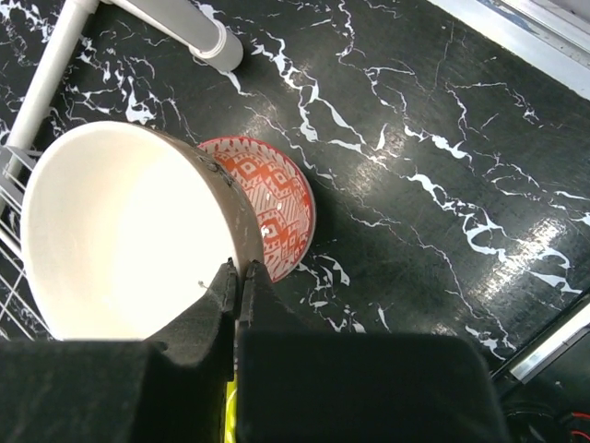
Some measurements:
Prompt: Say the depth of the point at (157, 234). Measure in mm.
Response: 194mm

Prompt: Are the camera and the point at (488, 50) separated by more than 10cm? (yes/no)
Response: yes

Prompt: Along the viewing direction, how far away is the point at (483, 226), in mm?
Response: 326mm

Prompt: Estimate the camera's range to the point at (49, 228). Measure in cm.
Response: 17.6cm

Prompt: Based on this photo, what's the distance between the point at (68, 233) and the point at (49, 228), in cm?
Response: 0.9cm

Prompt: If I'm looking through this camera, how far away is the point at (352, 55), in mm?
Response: 354mm

